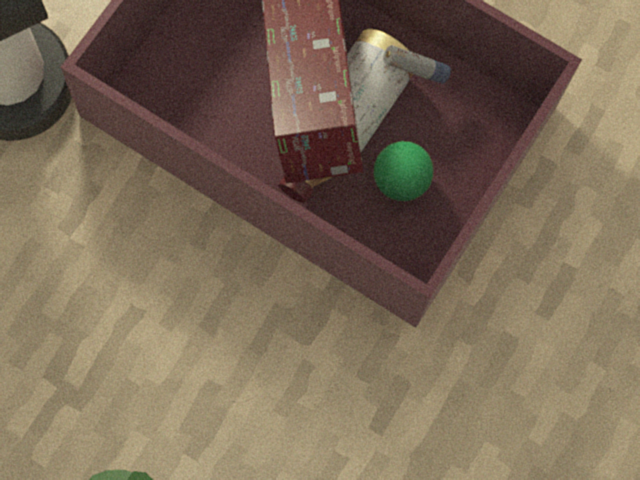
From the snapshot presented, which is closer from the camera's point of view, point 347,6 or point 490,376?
point 490,376

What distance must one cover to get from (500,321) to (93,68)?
441mm

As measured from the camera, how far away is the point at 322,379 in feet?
4.117

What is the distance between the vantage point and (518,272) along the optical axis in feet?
4.226

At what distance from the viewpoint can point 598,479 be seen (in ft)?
4.062

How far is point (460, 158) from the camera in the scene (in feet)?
4.311

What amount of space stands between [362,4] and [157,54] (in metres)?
0.207

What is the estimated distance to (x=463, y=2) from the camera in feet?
4.056

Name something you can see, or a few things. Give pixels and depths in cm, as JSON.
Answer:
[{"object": "ball", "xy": [403, 171], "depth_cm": 125.2}]

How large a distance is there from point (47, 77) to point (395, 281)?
0.389m

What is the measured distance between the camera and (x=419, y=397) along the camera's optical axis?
125.3 centimetres

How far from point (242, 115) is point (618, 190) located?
36.7cm

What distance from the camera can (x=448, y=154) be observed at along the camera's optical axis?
4.313 ft

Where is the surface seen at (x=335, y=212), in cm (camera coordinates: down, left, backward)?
(-2.6, -1.5, -129.5)

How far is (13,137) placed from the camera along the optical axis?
50.98 inches

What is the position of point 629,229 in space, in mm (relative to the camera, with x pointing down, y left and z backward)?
(-10, -294, -1303)

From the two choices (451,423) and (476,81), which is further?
(476,81)
